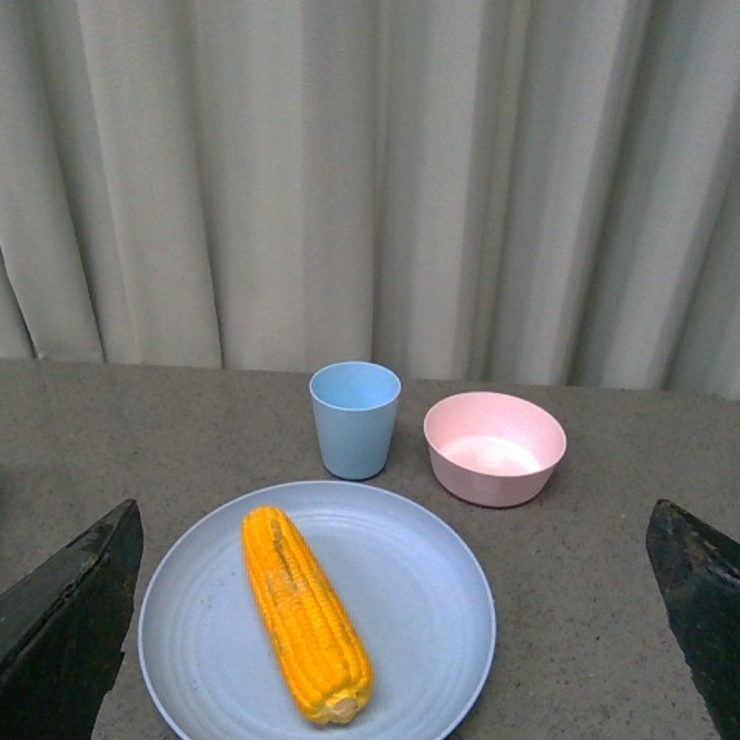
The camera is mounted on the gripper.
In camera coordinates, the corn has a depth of 333 millimetres.
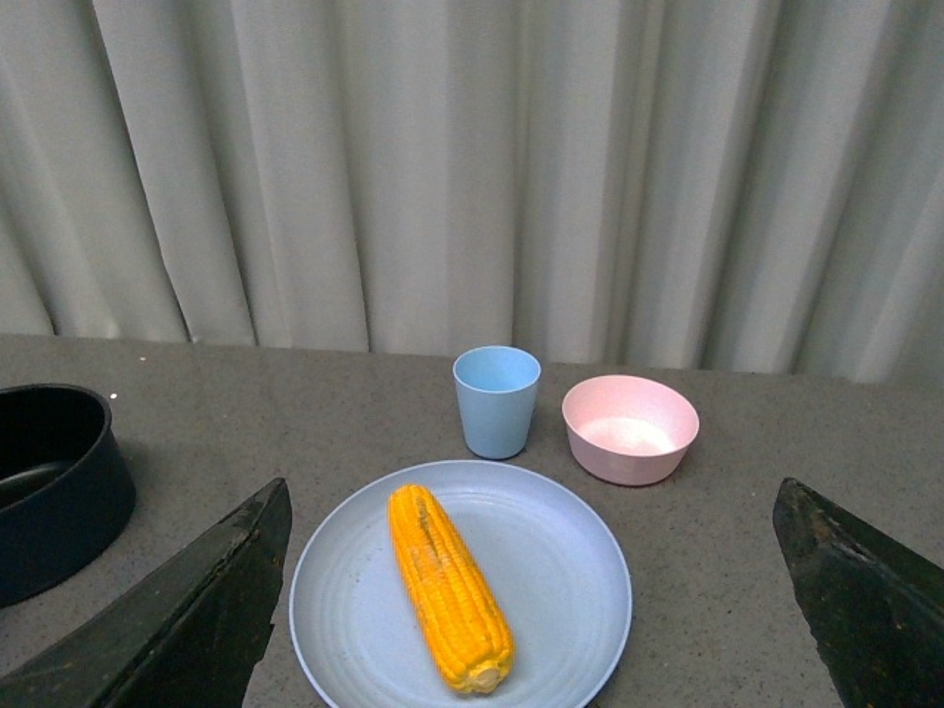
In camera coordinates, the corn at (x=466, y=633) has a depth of 331 millimetres.
